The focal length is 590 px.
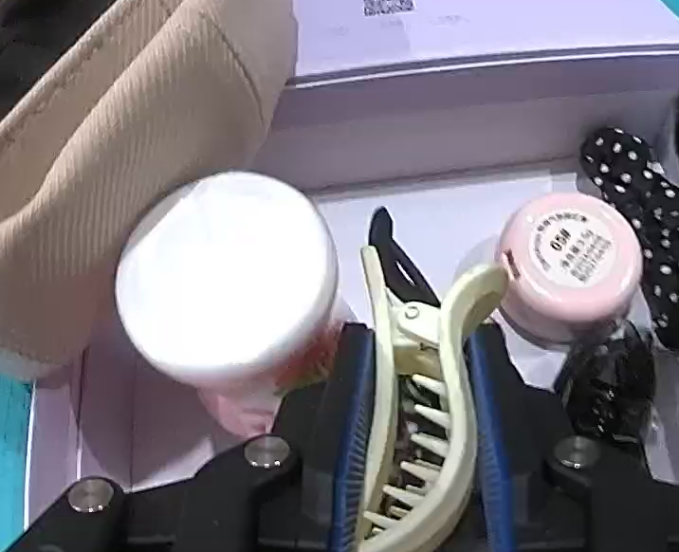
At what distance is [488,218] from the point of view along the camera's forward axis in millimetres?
209

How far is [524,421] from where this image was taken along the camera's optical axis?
0.089 metres

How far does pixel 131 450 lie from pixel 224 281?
0.334 ft

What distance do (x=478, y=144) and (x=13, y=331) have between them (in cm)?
16.4

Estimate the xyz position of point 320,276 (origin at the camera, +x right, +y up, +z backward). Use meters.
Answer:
(-0.004, 0.000, -0.117)

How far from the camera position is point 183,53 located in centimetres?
11.3

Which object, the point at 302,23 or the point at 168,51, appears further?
the point at 302,23

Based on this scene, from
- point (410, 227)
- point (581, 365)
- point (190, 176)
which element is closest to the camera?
point (190, 176)

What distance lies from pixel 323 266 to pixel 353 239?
0.315 feet

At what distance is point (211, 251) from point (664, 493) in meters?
0.095

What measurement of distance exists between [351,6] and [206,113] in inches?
4.21

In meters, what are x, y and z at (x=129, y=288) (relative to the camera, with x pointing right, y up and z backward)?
(-0.045, -0.004, -0.120)

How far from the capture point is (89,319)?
13.0 centimetres

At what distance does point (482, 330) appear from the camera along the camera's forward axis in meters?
0.116

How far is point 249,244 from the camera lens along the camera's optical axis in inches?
4.76

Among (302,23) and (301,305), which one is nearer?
(301,305)

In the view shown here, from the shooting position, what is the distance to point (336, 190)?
0.730ft

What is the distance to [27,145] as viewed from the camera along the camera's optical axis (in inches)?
4.15

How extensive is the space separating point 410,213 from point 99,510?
16.5cm

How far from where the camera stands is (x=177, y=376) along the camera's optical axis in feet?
0.372

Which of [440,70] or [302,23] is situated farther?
[302,23]

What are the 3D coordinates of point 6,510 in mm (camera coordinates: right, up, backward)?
(-127, -92, -183)

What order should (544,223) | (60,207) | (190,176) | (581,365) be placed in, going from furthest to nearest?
(544,223)
(581,365)
(190,176)
(60,207)
